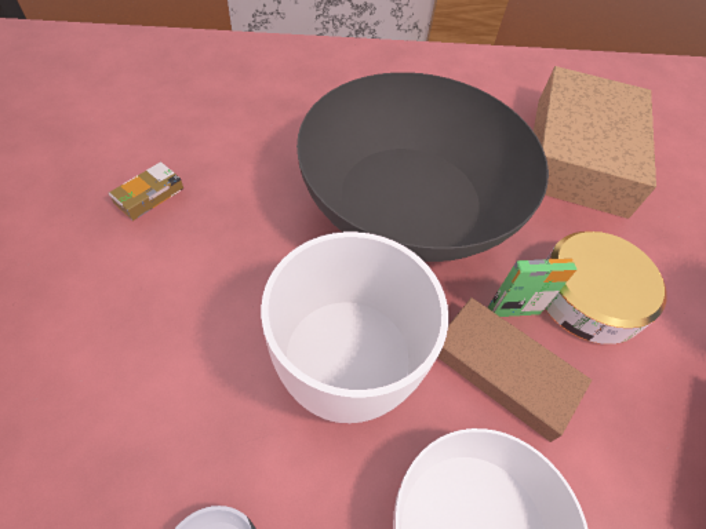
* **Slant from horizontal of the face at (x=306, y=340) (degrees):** 0
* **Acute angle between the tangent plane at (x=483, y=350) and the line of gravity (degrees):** 90
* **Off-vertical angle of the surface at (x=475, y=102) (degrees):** 14
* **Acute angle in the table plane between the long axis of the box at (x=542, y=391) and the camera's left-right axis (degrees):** 40
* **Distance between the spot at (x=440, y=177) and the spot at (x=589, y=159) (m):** 0.125
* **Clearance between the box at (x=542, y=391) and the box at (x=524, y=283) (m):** 0.006
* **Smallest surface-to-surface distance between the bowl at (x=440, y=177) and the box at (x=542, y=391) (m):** 0.029
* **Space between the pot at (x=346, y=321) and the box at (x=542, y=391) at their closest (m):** 0.012
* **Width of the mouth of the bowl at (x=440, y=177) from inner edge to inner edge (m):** 0.192
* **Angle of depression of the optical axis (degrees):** 56
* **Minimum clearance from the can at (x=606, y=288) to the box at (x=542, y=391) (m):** 0.033
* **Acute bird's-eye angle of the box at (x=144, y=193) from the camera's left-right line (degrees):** 49
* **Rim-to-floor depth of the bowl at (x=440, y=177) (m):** 0.056
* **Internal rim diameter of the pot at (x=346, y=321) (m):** 0.097
